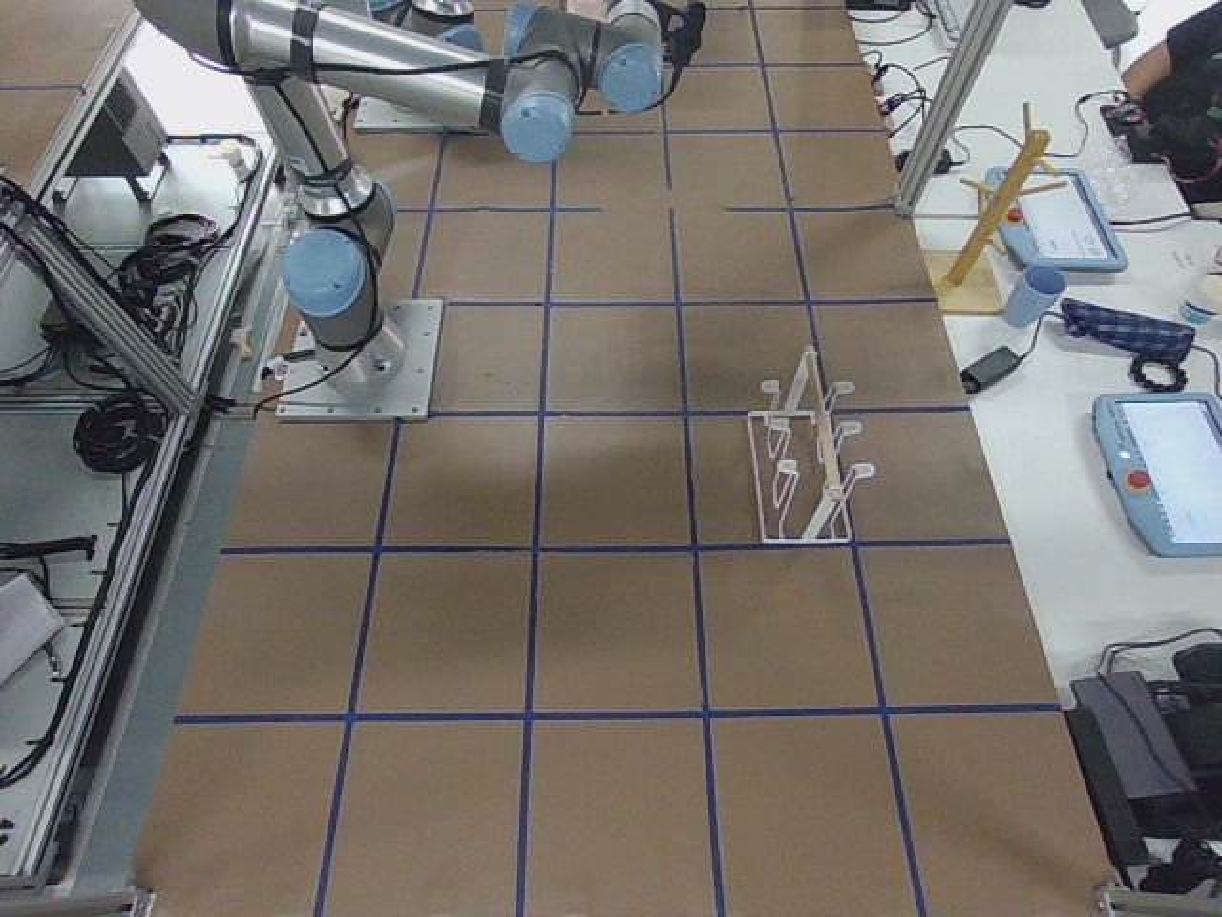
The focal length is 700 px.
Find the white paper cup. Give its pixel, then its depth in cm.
(1198, 314), 132.7 cm
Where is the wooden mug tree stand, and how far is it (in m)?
(969, 285), 1.396 m
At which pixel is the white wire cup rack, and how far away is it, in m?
(802, 484), 1.109 m
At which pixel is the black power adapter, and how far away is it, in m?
(1005, 360), 1.300 m
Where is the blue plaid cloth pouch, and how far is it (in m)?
(1112, 329), 1.306 m
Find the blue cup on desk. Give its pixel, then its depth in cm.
(1039, 285), 130.9 cm
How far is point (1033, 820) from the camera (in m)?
0.88
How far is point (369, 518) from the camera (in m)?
1.09
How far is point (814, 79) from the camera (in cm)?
162.9
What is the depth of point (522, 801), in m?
0.90
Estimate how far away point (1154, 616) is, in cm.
108.4
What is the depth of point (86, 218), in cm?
233.8
